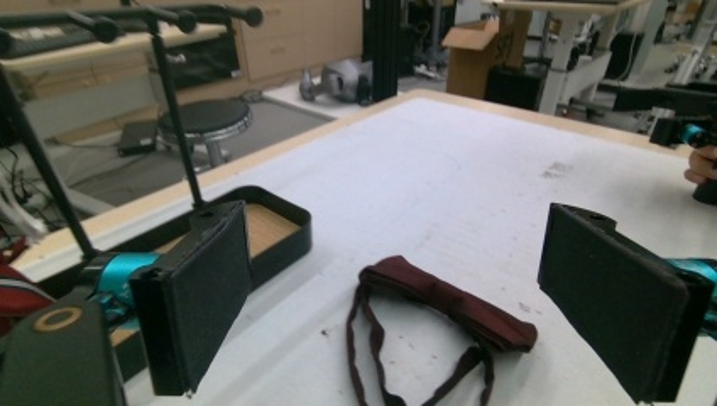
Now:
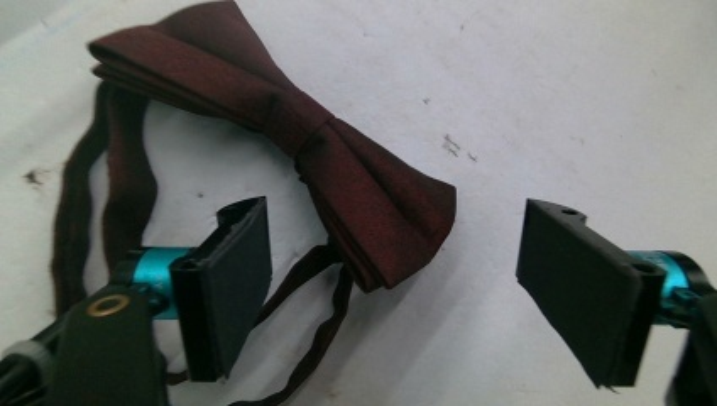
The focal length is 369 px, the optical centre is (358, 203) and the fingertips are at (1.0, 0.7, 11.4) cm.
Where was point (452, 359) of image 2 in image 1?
out of view
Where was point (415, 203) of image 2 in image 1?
[515, 324]
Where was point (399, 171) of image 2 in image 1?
[502, 313]
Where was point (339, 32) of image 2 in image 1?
[449, 264]
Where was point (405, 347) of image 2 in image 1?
out of view
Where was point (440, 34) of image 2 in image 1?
[500, 260]
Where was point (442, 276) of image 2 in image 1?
[544, 372]
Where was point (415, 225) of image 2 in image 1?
[518, 332]
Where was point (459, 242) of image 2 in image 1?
[548, 355]
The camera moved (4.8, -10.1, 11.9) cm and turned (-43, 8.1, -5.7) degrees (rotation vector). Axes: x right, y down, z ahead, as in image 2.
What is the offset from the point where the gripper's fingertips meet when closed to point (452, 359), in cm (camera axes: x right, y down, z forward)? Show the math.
Match in image 1: out of view, so can't triangulate
Depth by eye ~ 12.8 cm
Right of the camera = (x - centre x) * depth / focal length = (452 - 358) * 12.8 / 369 = 3.3 cm
Down from the camera = (y - centre y) * depth / focal length = (359 - 203) * 12.8 / 369 = 5.4 cm
From the fingertips = (right, down, depth) - fingertips = (3.3, 5.4, 12.8) - (1.0, 0.7, 11.4) = (2.3, 4.7, 1.4) cm
Between the fingers? no
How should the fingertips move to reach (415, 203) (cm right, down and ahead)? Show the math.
Match in image 1: (515, 324)
Lens distortion: small
Corrected for the turn = (515, 324) rotated by (43, -8.1, 5.7) degrees = (460, 46)
Parallax in y = 46 - 203 = -157 px
Pixels from centre = 46 - 203 = -157 px
Depth = (focal length * move down - pixels from centre * move ahead) / parallax = (369 * (-10.1) - (-157) * 11.9) / (-157) = (-3726.9 - (-1868.3)) / (-157) = -1858.6 / (-157) = 11.8 cm
Right of the camera = (x - centre x) * depth / focal length = (415 - 358) * 11.8 / 369 = 1.8 cm
Down from the camera = (y - centre y) * depth / focal length = (203 - 203) * 11.8 / 369 = 0.0 cm
From the fingertips = (right, down, depth) - fingertips = (1.8, 0.0, 11.8) - (1.0, 0.7, 11.4) = (0.8, -0.7, 0.4) cm
Between the fingers? maybe
